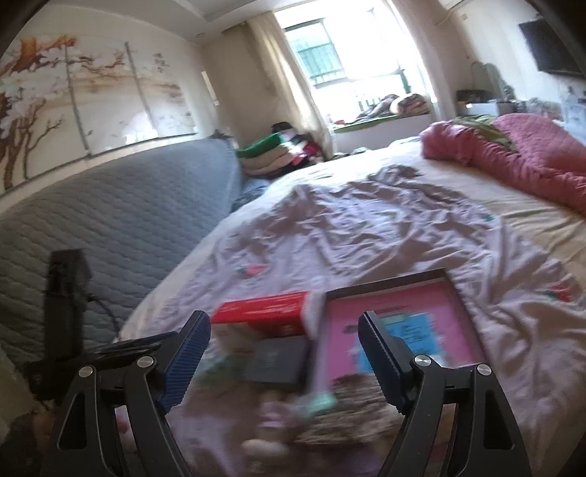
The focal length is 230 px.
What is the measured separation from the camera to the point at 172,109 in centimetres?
150.9

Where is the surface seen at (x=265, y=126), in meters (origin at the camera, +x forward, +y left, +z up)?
(2.700, 0.337, 1.435)

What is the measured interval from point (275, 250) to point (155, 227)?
1.891 ft

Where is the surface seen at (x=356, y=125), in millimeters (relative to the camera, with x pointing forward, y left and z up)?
(2695, -832, 1475)

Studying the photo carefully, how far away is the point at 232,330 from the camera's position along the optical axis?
0.341 meters

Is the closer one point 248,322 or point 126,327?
point 248,322

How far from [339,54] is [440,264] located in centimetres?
383.2

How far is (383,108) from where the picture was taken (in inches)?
106.97

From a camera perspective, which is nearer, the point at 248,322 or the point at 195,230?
the point at 248,322

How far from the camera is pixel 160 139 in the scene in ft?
4.356

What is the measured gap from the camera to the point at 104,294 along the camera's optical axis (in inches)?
21.70

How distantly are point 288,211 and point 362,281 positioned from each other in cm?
45.6

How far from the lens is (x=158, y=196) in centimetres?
95.6

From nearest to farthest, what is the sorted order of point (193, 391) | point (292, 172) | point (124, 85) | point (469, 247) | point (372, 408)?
point (372, 408)
point (193, 391)
point (469, 247)
point (124, 85)
point (292, 172)

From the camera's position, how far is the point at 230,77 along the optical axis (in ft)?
8.019

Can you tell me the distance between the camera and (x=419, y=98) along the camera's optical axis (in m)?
2.334

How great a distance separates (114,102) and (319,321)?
1585 millimetres

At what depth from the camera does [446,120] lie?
2217mm

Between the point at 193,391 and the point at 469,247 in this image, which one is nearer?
the point at 193,391

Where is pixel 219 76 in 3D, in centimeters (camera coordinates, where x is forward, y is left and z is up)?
(243.0, 95.7, 218.1)

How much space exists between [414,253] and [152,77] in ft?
6.877

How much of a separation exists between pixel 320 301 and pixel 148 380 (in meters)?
0.337

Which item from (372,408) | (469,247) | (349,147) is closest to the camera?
(372,408)
